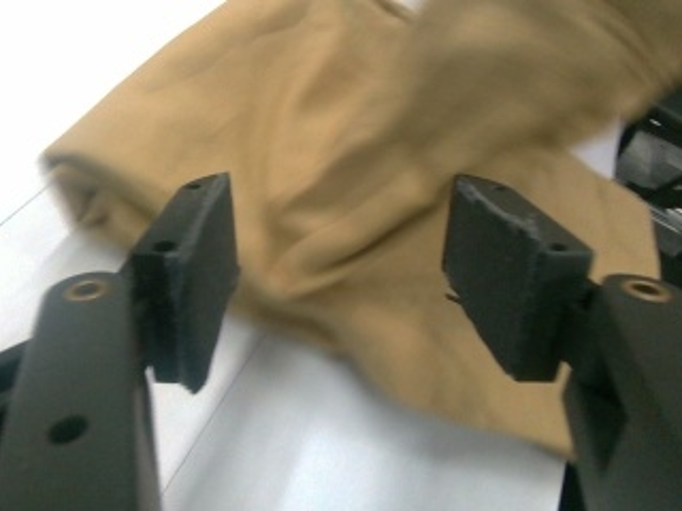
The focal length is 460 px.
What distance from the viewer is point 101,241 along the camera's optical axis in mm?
151

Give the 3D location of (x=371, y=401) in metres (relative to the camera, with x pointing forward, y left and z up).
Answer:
(0.151, -0.010, -0.047)

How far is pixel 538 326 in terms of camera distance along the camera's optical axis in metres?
0.085

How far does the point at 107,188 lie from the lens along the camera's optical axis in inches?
5.08

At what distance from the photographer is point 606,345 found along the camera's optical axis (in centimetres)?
7.1

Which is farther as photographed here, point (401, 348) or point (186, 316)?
point (401, 348)

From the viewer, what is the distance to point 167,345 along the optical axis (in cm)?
8.1

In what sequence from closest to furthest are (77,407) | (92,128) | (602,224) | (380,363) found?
(77,407) < (92,128) < (380,363) < (602,224)

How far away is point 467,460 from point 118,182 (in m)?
0.136

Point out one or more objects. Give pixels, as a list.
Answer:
- tan cloth [337,128]

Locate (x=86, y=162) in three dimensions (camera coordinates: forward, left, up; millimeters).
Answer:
(123, 71, 26)

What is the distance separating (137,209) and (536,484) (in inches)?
6.00

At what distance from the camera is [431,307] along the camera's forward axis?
0.165m

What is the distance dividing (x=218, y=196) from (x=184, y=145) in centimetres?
5.5

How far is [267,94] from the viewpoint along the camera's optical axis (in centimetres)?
17.8

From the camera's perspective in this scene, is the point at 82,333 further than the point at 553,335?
No

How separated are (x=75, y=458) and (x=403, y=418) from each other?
0.119m

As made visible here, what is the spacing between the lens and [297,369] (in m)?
0.149
